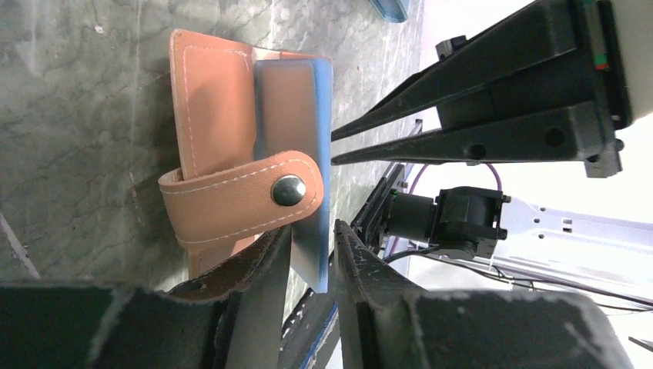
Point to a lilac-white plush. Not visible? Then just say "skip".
skip

is there a light blue inner leaf here
Yes.

So how far away from us is pixel column 234, row 114 in this picture?
Its depth is about 122 mm.

